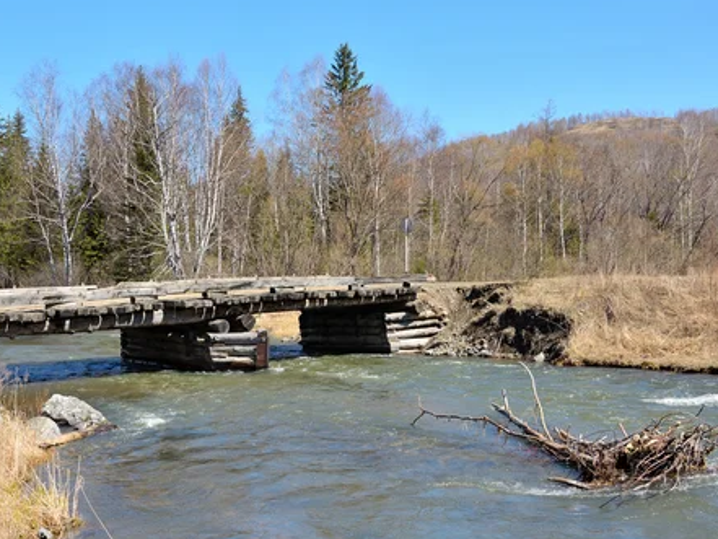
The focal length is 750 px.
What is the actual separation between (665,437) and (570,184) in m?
37.0

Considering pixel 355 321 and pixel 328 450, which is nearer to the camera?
pixel 328 450

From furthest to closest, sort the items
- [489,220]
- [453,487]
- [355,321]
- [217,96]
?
[489,220], [217,96], [355,321], [453,487]

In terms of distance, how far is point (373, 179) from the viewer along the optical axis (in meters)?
36.2

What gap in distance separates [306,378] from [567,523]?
36.7 ft

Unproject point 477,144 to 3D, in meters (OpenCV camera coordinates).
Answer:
(7.36, -7.78, 46.80)

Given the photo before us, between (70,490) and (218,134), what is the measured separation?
26.4 m

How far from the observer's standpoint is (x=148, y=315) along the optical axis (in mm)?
17193

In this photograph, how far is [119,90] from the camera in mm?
37561

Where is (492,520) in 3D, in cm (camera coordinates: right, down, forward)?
(140, 264, 793)

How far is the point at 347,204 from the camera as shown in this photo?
1492 inches

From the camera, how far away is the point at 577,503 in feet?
27.3

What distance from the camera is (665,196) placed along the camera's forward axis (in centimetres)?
4357

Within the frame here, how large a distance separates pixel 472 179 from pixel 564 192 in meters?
5.63

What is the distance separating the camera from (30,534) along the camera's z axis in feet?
22.8

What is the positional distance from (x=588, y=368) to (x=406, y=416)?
7805mm

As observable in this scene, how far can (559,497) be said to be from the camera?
858 cm

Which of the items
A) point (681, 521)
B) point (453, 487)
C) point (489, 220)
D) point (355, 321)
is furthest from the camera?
point (489, 220)

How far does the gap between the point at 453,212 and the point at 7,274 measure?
90.7ft

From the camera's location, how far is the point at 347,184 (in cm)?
3655

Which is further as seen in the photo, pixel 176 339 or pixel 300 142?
pixel 300 142

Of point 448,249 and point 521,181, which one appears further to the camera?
point 521,181

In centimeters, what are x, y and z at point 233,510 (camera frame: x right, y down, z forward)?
(-140, 270, 834)
